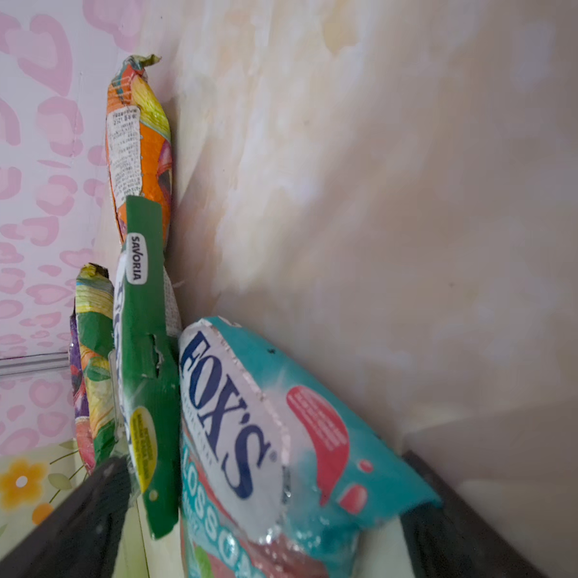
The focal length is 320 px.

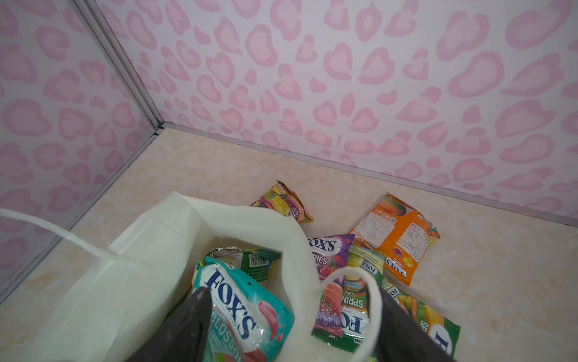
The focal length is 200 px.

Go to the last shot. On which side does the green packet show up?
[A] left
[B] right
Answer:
B
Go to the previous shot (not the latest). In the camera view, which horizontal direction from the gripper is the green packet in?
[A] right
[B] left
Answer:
B
